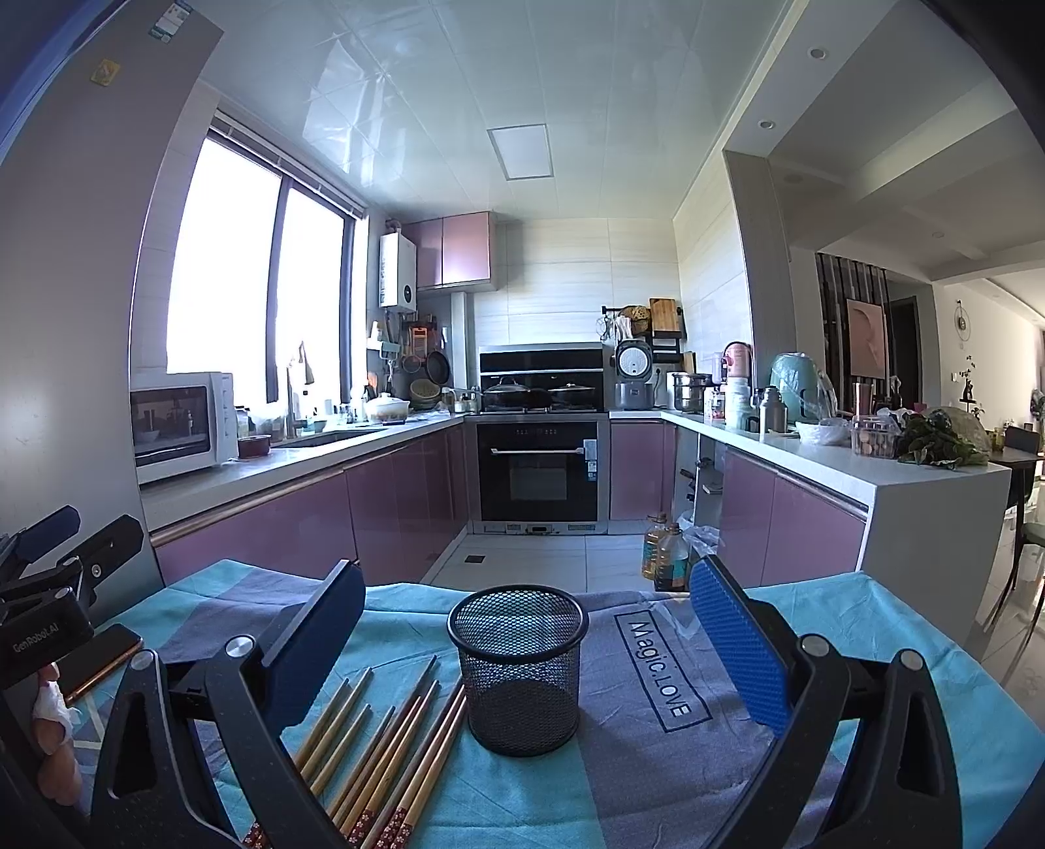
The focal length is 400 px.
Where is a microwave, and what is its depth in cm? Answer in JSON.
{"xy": [183, 416], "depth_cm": 69.6}
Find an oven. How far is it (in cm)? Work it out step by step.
Pixel: (539, 473)
Endpoints: (469, 473), (609, 473)
Span in the image = 609 - 469 = 140 px
Real span ≈ 87.2 cm
Depth = focal length · real span / span in the image = 400 · 87.2 / 140 = 249.1 cm
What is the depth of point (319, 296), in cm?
198.7
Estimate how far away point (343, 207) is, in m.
1.914
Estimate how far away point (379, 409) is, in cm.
205.1
